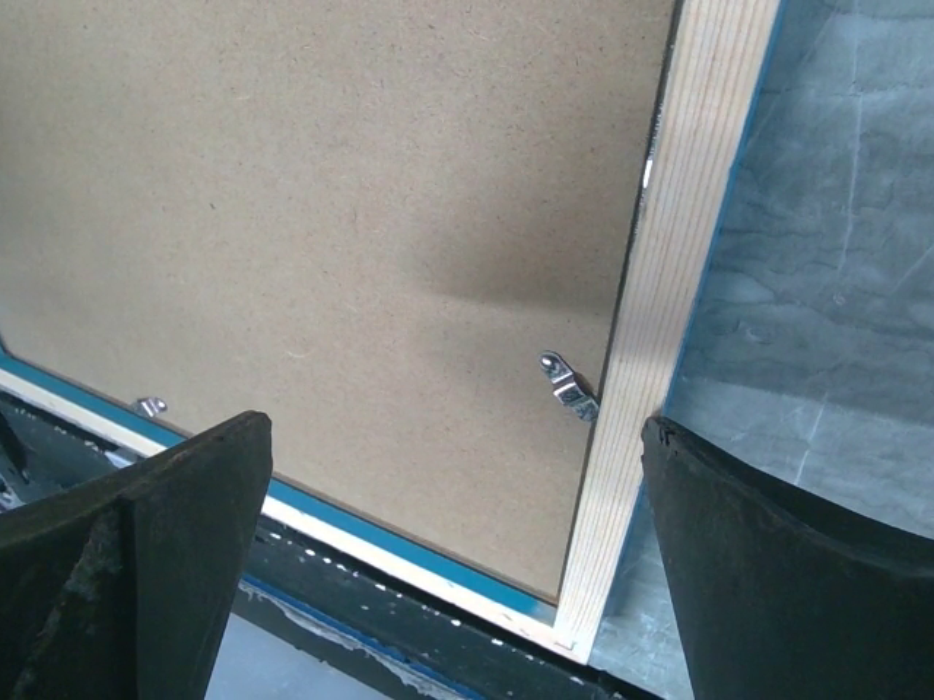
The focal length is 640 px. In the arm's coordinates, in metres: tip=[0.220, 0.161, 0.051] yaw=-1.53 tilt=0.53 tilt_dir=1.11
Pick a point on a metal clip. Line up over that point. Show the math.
Metal clip: pixel (572, 393)
Going straight down, the gripper lands at: (520, 342)
Offset right in the image ≈ 0.017 m
Offset up in the image ≈ -0.011 m
Image right, in the arm's axes = (cos(yaw), sin(yaw)) = (cos(-1.53), sin(-1.53)) = (0.041, -0.999)
Image up, in the arm's axes = (-sin(yaw), cos(yaw)) = (0.999, 0.041)
Move = offset right * image right + offset up * image up = 0.017 * (0.041, -0.999) + (-0.011) * (0.999, 0.041) = (-0.010, -0.017) m
New position = tip + move = (0.220, 0.161) + (-0.010, -0.017) = (0.210, 0.144) m
Distance to move = sqrt((-0.010)^2 + (-0.017)^2) = 0.01972 m
Already lined up (within 0.02 m)? 0.01972 < 0.02, so yes
